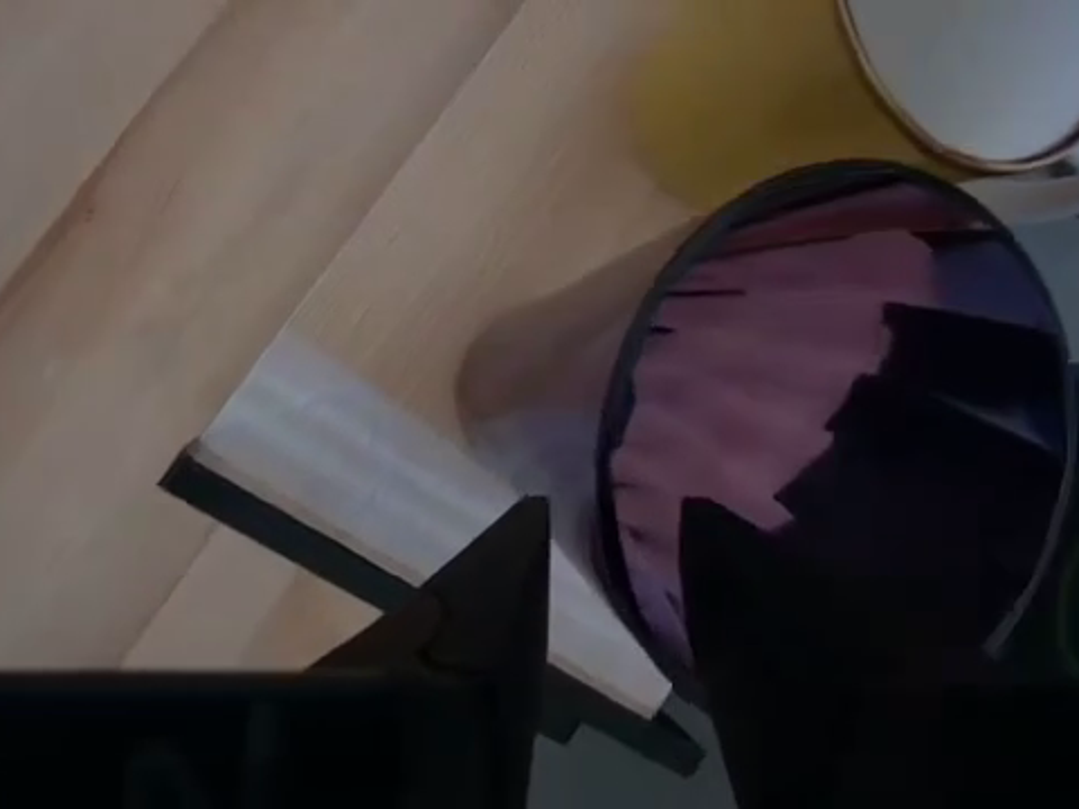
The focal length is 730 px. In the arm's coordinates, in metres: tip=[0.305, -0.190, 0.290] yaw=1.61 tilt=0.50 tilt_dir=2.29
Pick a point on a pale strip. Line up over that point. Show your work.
Pale strip: at (390, 486)
Where the gripper would land: (410, 450)
Gap right in the picture ≈ -0.007 m
Gap up in the picture ≈ -0.013 m
Picture right, in the arm's axes = (cos(yaw), sin(yaw)) = (cos(1.61), sin(1.61)) = (-0.039, 0.999)
Picture up, in the arm's axes = (-sin(yaw), cos(yaw)) = (-0.999, -0.039)
Move = gap right × picture right + gap up × picture up = -0.007 × (-0.039, 0.999) + (-0.013) × (-0.999, -0.039) = (0.013, -0.006) m
Goal = tip + move = (0.305, -0.190) + (0.013, -0.006) = (0.318, -0.196) m
Distance to move = √(0.013² + (-0.006)²) = 0.014 m
Lined up before moving (within 0.02 m)? 0.014 < 0.02, so yes
